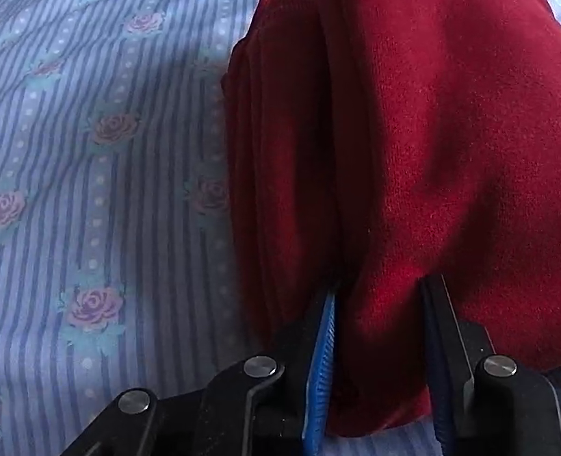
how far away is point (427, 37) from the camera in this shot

121mm

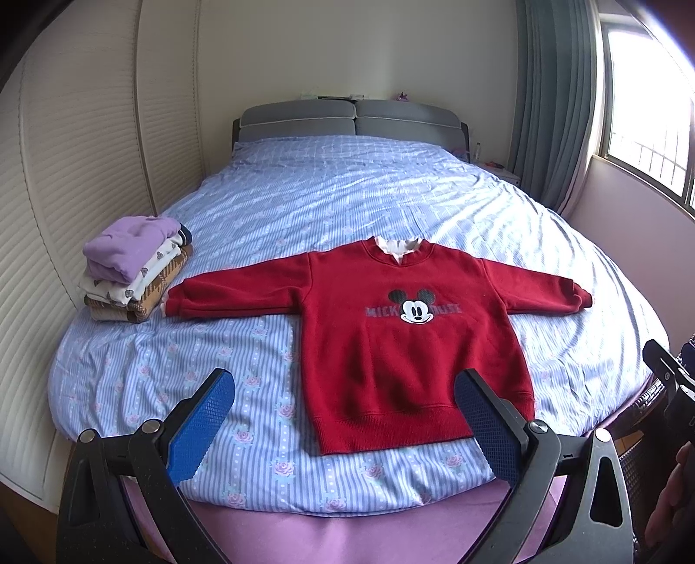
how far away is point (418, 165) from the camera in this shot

1292mm

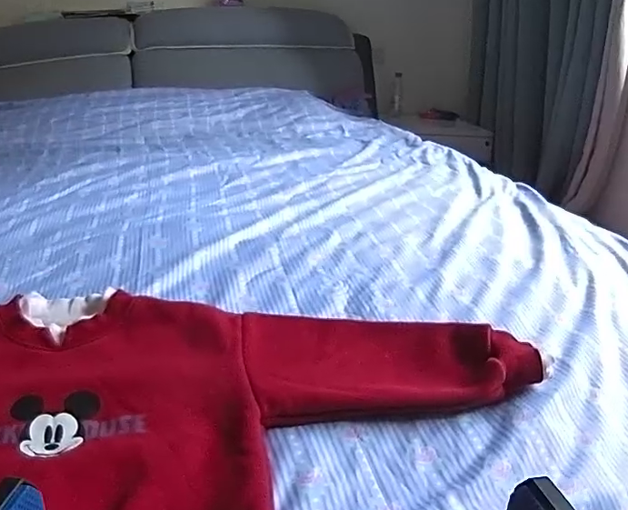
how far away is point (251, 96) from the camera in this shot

1811mm

